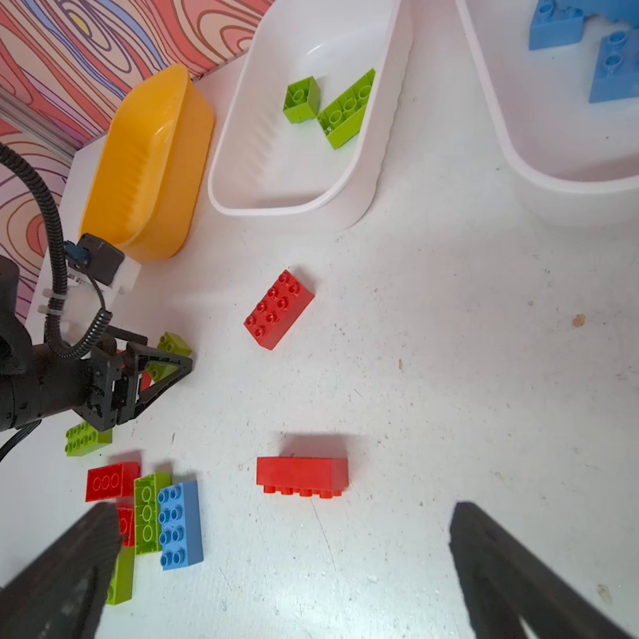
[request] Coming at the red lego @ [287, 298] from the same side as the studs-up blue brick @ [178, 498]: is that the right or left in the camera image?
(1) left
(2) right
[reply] 1
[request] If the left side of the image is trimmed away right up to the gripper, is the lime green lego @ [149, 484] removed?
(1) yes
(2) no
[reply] 1
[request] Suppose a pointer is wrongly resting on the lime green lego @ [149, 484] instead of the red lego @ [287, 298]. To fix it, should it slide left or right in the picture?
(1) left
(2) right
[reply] 2
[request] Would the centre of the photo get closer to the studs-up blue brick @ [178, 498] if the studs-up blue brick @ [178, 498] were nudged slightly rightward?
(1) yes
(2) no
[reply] 1
